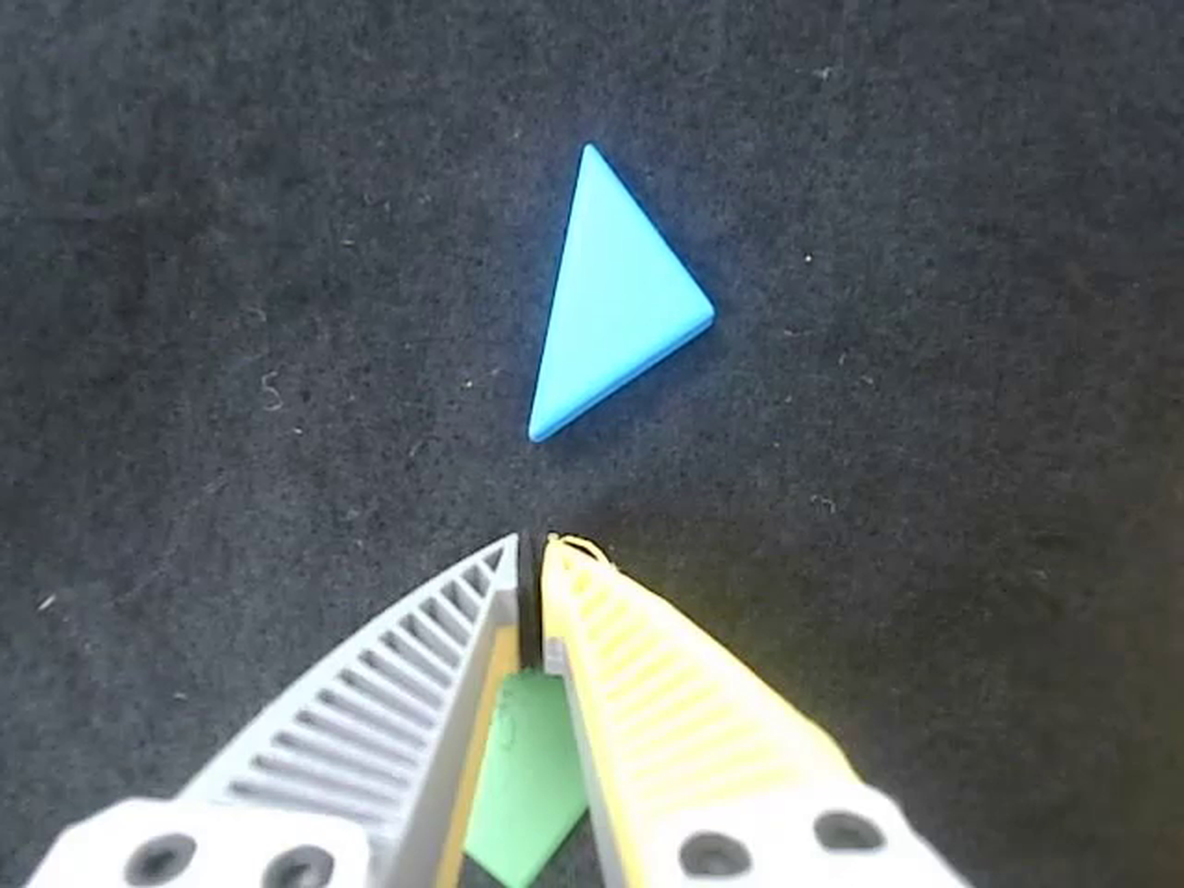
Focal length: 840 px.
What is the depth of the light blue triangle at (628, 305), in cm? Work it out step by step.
True span ≈ 2.4 cm
Endpoints: (553, 291), (713, 322)
Span in the image = √((713 − 553)² + (322 − 291)²) = 163 px
Depth = focal length × true span / span in the image = 840 × 2.4 / 163 = 12.4 cm
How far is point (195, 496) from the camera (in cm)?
13.8
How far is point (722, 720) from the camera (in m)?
0.09
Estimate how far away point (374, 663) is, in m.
0.10
